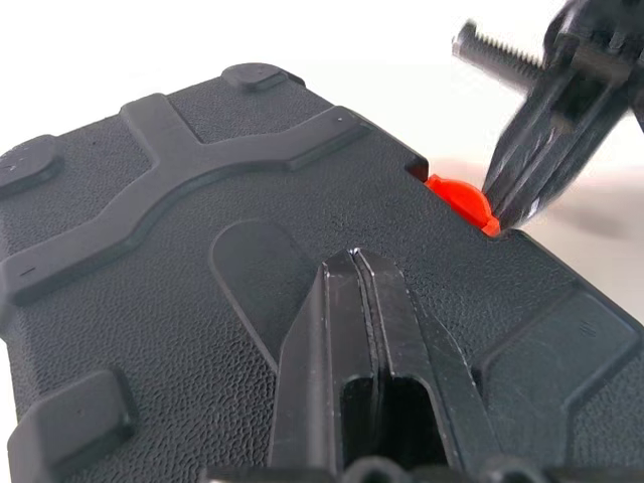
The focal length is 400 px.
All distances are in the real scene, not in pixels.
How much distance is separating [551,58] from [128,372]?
16.5cm

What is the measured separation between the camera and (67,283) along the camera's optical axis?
11.1cm

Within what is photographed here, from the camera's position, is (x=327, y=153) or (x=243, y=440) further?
(x=327, y=153)

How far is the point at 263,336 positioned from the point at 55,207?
0.307 feet

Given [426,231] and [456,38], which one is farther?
[456,38]

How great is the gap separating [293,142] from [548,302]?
96 millimetres

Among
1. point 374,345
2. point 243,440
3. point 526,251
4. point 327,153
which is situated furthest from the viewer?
point 327,153

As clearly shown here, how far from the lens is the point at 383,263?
83 millimetres

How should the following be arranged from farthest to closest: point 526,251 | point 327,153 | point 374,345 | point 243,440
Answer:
point 327,153
point 526,251
point 243,440
point 374,345

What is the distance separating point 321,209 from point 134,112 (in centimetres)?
10.2

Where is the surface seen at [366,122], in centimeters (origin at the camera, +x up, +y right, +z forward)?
(4.7, 1.8, 15.3)

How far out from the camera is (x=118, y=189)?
0.137 m

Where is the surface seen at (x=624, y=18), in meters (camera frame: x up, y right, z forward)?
(0.070, 0.095, 0.122)

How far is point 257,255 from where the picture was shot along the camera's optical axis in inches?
4.48

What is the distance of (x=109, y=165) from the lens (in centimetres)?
15.0

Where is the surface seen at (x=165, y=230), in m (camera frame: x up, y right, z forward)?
(0.004, -0.047, 0.121)

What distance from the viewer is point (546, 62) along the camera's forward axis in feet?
0.463

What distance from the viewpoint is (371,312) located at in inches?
2.66

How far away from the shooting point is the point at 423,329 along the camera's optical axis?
0.066 meters

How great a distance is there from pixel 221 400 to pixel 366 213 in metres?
0.068

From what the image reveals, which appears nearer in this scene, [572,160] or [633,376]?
[633,376]

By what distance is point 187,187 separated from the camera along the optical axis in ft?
0.433
